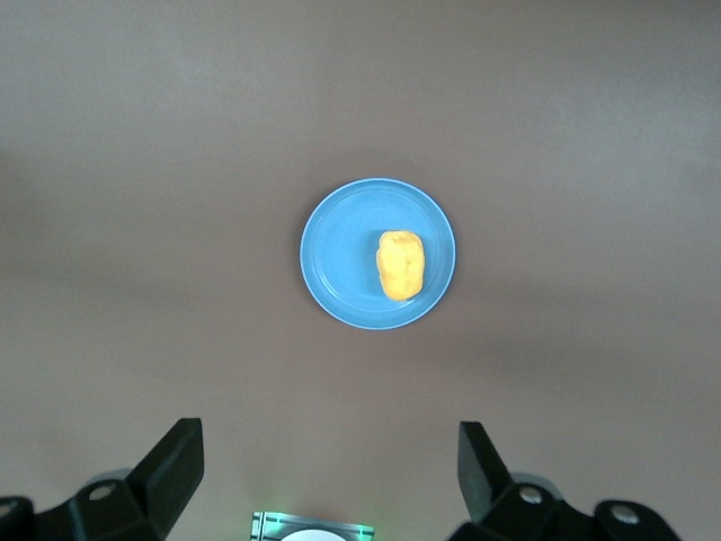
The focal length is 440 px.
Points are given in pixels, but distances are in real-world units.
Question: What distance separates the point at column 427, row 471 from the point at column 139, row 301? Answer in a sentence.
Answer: Taking depth into account, the point at column 427, row 471 and the point at column 139, row 301 are 0.489 m apart.

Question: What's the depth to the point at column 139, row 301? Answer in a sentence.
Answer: By my estimate, the point at column 139, row 301 is 0.598 m from the camera.

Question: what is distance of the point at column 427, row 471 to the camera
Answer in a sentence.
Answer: The camera is separated from the point at column 427, row 471 by 0.661 m.

